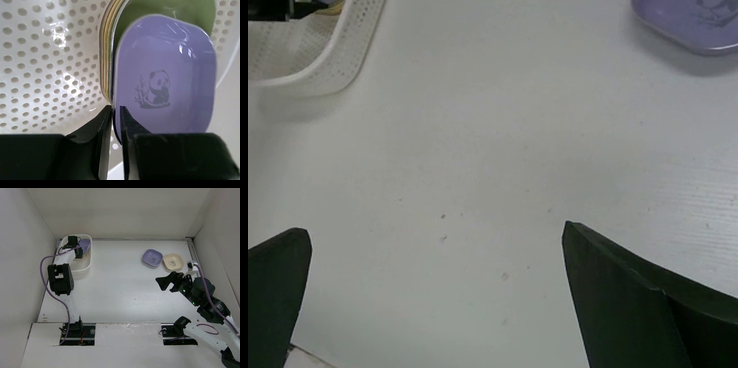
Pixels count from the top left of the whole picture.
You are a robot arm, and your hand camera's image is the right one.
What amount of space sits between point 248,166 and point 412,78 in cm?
33.5

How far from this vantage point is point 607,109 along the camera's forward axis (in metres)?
0.485

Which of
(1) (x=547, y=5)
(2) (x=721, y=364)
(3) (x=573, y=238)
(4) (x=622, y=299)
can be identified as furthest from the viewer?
(1) (x=547, y=5)

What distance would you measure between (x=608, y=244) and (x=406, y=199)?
451 mm

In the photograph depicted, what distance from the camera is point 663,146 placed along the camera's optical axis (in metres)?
0.448

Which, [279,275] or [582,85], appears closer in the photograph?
[279,275]

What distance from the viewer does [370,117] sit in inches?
24.80

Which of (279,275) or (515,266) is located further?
(515,266)

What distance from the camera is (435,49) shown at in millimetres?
626

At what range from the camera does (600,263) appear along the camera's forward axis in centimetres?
11.5

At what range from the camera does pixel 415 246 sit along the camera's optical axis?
521 mm

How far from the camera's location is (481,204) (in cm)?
50.5

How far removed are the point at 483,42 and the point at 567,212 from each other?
0.272 m

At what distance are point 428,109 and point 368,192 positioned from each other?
13.6 centimetres

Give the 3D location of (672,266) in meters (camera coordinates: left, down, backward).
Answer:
(-0.158, 0.073, -0.406)

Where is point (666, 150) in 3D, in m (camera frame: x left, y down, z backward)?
(-0.168, -0.033, -0.445)

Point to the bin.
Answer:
(320, 18)

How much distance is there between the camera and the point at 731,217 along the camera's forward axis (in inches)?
15.83
